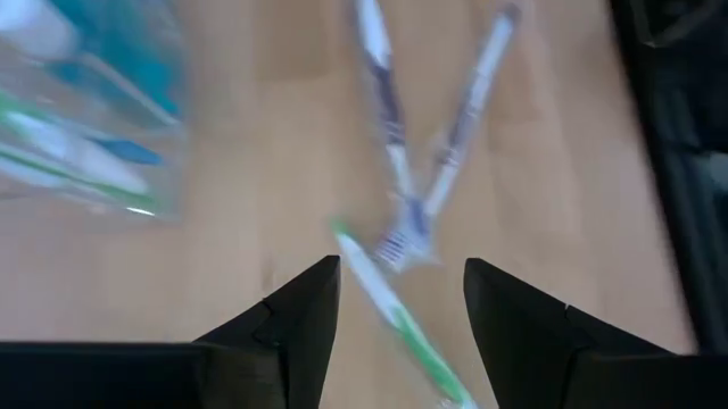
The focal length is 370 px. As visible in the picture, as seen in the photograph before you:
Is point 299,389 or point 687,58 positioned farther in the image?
point 687,58

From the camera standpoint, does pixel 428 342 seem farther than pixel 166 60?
No

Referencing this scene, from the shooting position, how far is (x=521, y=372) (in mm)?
74

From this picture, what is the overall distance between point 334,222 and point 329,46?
4.60 inches

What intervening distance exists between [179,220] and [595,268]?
0.812 ft

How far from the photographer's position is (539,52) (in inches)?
9.43

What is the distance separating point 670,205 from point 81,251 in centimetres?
35.6

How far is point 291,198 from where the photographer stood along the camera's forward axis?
0.727 ft

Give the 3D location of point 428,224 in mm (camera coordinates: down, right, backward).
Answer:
(10, 36, -217)

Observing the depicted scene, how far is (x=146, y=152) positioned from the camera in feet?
0.75

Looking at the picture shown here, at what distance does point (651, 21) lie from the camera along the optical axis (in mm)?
227

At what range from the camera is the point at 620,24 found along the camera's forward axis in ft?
0.80

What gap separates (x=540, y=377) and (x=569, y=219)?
6.96 inches

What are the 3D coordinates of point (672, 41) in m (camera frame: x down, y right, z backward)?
(-0.100, 0.182, -0.218)

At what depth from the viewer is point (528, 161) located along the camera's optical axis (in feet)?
0.74

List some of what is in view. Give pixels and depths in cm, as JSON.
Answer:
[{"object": "green toothbrush", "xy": [391, 309], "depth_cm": 20.8}]

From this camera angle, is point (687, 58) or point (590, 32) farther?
point (590, 32)

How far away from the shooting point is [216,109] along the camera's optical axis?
0.23 metres
